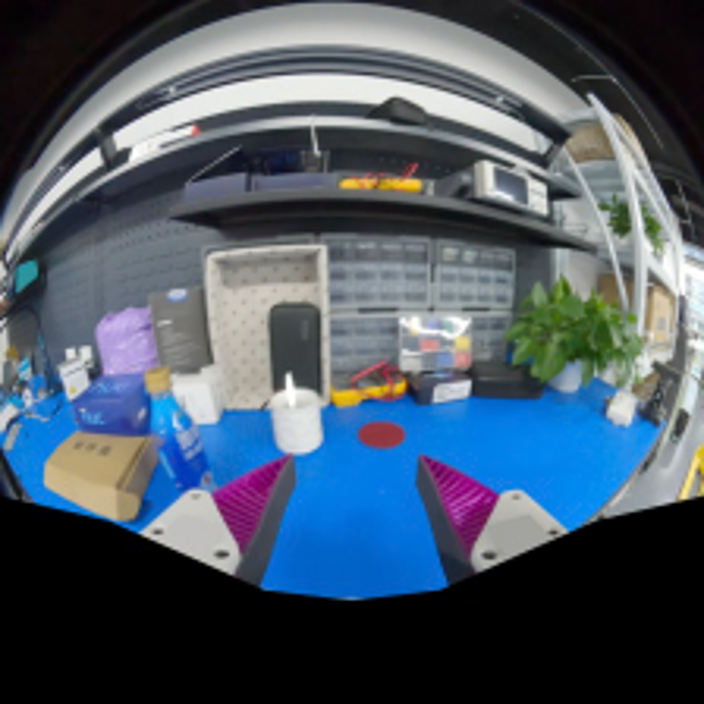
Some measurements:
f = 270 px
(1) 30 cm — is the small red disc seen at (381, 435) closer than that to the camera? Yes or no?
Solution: no
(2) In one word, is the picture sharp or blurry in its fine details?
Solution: Blurry
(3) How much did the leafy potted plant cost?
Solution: The photo can't tell me what the plant cost.
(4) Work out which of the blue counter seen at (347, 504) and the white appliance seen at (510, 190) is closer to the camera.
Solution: blue counter
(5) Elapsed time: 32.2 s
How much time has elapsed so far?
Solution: So far, 32.2 s have elapsed.
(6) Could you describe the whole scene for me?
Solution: A two-fingered gripper reaches over a bright blue work surface with boxes, a bottle, a white cylindrical container, a flat red circle and a leafy plant on it. Behind them are clear-fronted storage drawers and a dark pegboard wall. A dark shelf above holds assorted equipment.
